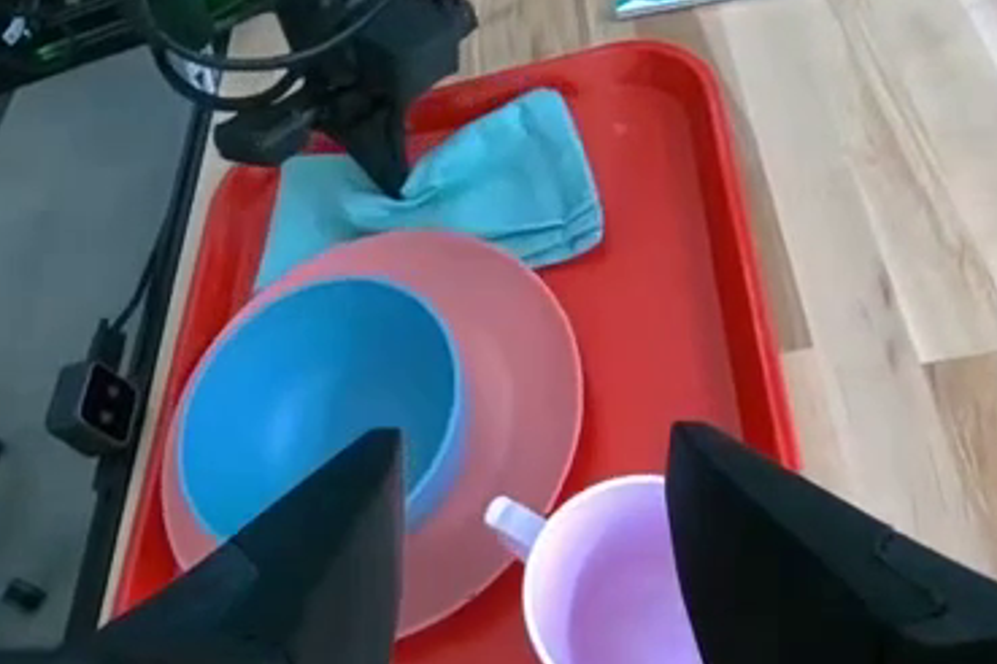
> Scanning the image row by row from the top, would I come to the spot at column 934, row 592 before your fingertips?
Nope
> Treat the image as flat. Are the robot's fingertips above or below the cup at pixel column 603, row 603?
Above
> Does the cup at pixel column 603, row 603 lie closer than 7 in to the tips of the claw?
Nope
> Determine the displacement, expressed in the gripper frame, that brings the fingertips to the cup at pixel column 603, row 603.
Right by 2.1 in, down by 7.2 in, forward by 7.8 in
